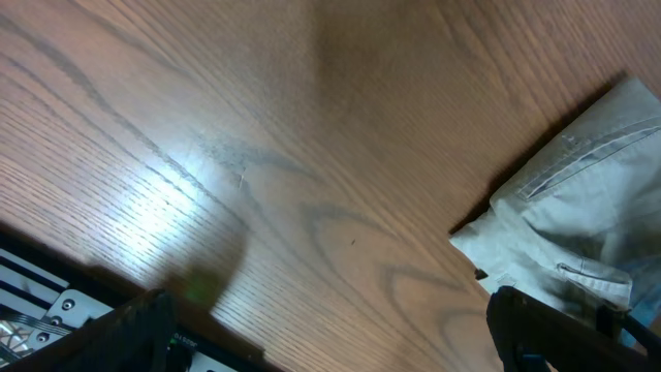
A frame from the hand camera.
Counting only the direction the gripper points, the cloth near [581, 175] is ahead of the jaw tips by 22.7 centimeters.
The horizontal offset in the image from the tool tip to the cloth is 24.4 centimeters to the right.
